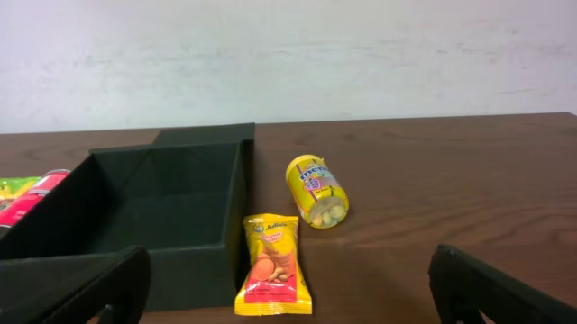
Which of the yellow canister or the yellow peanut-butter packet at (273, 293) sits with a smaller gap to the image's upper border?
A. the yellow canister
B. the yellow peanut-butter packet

A.

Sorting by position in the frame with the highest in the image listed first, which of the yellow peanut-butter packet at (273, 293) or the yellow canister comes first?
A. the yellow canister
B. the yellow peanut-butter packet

A.

